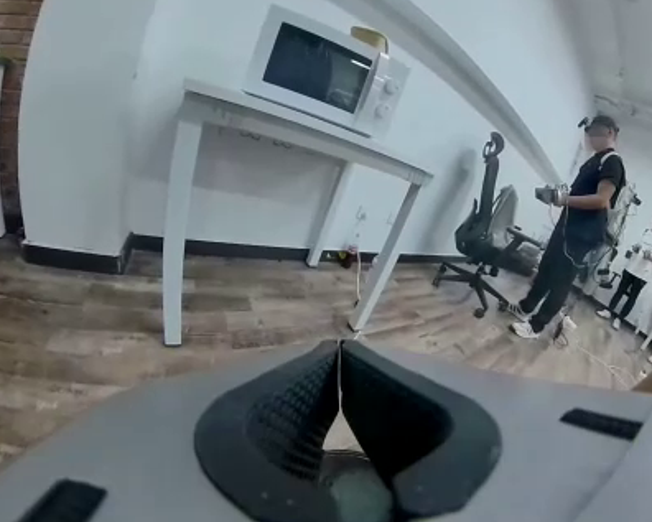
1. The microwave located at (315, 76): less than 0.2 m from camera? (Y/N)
N
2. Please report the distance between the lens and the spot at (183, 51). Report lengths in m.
The depth is 0.674 m.
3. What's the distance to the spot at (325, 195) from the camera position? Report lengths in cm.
About 132.0 cm.
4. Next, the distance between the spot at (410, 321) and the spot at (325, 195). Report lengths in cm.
roughly 84.0 cm
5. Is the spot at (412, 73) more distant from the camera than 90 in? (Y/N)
N
